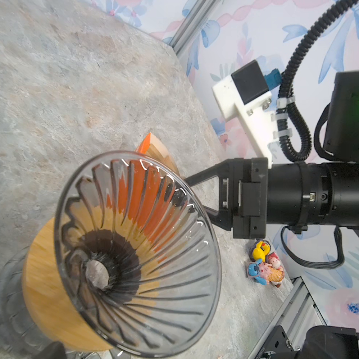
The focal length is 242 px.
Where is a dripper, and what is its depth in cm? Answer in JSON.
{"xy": [137, 251], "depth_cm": 20.0}
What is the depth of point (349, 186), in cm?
21.2
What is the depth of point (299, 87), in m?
0.576
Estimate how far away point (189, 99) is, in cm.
64.1
